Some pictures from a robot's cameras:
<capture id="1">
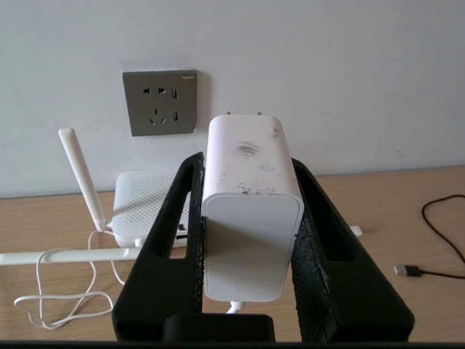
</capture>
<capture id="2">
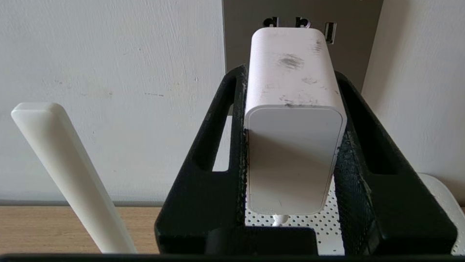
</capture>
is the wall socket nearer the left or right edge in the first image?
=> left
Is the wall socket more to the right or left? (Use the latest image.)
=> right
